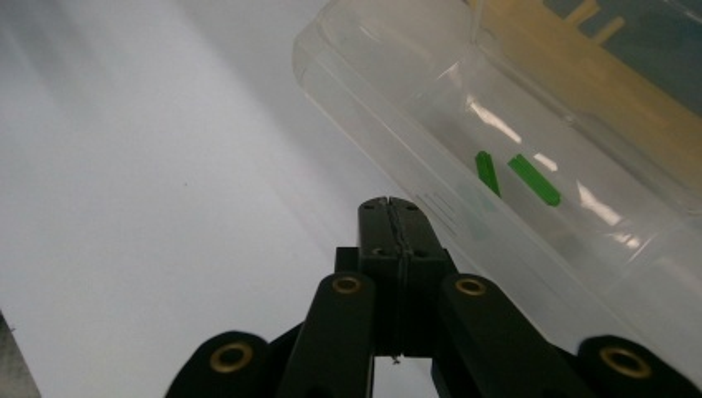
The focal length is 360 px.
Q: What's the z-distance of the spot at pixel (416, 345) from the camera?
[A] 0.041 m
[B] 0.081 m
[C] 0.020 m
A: B
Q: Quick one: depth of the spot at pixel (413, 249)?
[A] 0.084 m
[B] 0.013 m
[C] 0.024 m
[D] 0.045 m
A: A
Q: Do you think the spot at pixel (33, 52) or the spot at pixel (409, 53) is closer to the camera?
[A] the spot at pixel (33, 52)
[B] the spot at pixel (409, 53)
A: B
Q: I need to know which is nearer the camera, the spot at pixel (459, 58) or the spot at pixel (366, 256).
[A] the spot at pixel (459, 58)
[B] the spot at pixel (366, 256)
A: B
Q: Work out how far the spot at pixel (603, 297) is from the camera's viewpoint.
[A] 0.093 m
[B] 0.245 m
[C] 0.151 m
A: C
